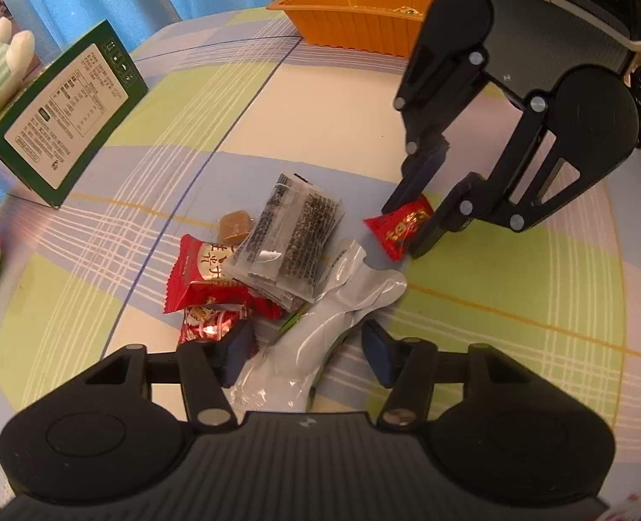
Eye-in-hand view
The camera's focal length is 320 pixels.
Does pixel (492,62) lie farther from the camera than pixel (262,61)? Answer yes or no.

No

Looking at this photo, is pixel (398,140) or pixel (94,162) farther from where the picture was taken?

Pixel (94,162)

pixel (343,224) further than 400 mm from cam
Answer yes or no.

No

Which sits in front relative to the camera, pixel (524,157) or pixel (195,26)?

Pixel (524,157)

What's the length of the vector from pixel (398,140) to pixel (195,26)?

About 503 mm

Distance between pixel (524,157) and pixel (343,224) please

About 120 mm

